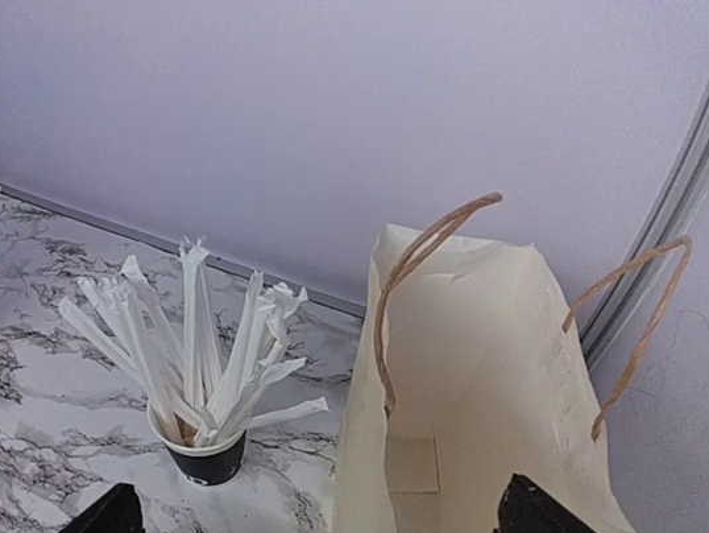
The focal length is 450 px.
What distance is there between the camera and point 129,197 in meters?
0.664

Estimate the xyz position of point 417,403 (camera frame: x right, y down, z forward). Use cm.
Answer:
(6.1, 13.0, 42.1)

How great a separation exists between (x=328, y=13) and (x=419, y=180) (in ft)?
0.688

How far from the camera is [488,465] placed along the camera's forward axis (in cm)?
32.6

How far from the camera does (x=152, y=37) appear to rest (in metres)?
0.495

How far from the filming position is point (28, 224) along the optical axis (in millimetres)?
653

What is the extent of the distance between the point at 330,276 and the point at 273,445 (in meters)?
0.260

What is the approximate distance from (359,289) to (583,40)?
0.421 meters

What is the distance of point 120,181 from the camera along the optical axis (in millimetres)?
650

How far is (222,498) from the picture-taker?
38.5 centimetres

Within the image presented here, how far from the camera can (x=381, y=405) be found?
0.201 m

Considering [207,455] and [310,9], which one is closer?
[207,455]

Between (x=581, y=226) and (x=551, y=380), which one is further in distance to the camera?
(x=581, y=226)

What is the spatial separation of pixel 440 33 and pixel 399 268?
0.298 m

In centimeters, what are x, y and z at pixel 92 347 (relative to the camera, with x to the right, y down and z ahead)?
(-32.2, 9.9, 49.1)

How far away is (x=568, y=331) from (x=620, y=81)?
293mm

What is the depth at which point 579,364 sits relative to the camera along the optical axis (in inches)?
8.90

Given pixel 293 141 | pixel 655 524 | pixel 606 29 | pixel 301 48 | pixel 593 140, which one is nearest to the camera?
pixel 655 524

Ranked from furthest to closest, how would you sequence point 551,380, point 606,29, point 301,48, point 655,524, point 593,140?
point 301,48 > point 593,140 > point 606,29 > point 655,524 > point 551,380

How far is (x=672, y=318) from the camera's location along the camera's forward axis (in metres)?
0.390

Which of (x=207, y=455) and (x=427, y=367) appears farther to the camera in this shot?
(x=427, y=367)

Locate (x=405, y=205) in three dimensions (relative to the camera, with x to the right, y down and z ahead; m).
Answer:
(0.060, -0.072, 0.532)
